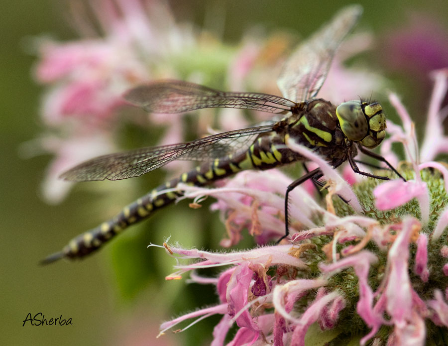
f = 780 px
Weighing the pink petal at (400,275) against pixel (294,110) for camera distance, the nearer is the pink petal at (400,275).
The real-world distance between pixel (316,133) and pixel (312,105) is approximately 0.7 centimetres.
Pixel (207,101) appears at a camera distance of 17.5 centimetres.
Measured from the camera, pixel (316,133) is 16.2 centimetres away.
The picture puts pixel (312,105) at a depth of 16.5 centimetres.
